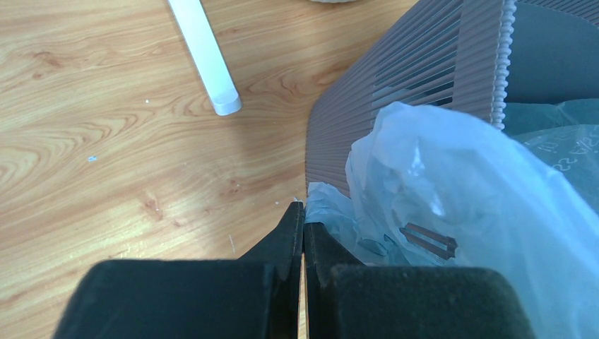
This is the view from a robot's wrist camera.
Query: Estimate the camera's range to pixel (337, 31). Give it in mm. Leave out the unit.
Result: 379
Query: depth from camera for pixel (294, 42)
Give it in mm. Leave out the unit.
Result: 366
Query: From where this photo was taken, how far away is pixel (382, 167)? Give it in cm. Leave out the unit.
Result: 11.3
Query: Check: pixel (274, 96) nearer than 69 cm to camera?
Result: yes
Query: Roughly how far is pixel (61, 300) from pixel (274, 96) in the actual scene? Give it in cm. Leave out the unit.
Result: 32.0
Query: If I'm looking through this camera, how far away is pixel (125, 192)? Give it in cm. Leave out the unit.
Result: 32.9
